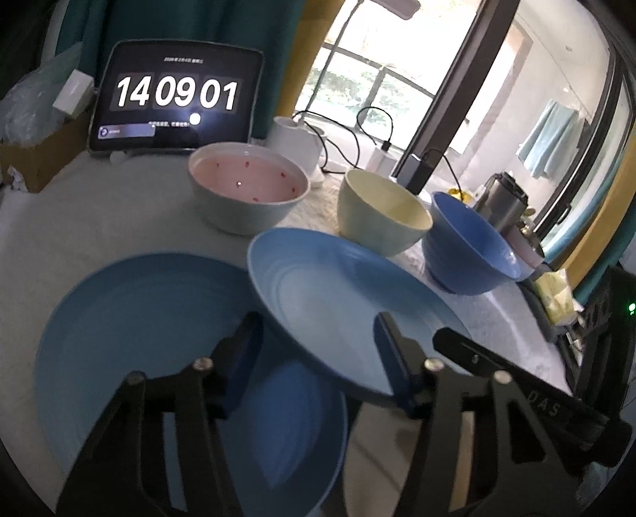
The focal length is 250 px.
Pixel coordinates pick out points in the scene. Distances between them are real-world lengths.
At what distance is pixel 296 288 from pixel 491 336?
0.28 m

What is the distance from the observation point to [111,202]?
185 mm

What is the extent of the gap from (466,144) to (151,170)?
7.882 feet

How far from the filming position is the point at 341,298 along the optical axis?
0.20 m

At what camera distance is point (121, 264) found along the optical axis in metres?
0.13

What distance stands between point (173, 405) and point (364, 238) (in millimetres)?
228

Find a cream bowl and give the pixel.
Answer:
(382, 213)

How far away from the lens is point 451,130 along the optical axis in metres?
0.47

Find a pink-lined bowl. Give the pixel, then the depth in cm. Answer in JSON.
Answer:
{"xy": [247, 187], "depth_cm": 26.7}

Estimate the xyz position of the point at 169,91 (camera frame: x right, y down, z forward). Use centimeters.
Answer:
(-20.1, -22.7, 23.2)

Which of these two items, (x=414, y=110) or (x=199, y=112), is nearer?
(x=199, y=112)

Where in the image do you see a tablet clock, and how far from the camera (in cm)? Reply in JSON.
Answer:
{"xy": [175, 100], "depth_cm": 24.2}

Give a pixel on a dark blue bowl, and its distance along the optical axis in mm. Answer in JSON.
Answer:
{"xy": [469, 247], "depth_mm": 217}

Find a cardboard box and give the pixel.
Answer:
[44, 155]

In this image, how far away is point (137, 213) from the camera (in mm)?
192

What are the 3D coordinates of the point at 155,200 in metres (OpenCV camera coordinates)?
(-0.170, -0.060, 0.214)

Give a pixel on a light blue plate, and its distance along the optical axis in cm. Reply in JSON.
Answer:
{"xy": [338, 310], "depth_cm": 18.5}

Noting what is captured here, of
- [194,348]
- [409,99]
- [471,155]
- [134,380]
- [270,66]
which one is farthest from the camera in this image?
[471,155]

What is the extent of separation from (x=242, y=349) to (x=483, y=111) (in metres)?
2.51

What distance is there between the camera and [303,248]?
0.664ft

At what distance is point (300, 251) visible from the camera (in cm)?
19.9

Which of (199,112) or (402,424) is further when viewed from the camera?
(199,112)

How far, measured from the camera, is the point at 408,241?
0.25 m
